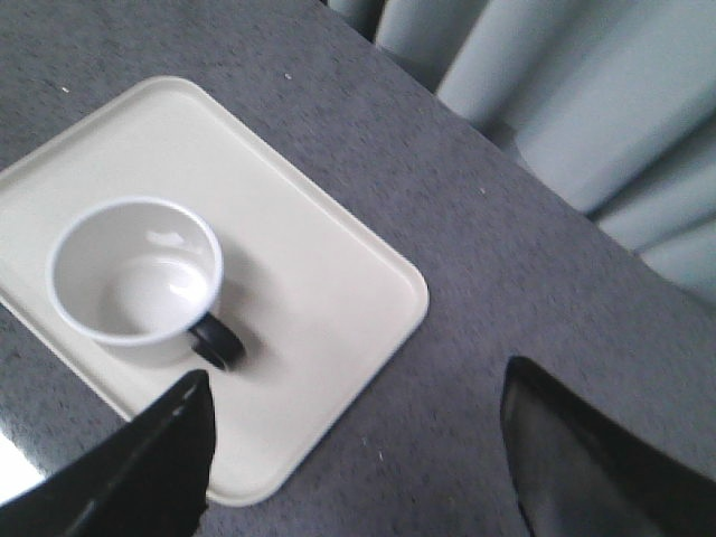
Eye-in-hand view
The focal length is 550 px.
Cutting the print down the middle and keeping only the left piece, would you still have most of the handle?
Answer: yes
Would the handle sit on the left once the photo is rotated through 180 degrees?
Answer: no
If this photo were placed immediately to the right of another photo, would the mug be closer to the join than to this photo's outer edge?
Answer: yes
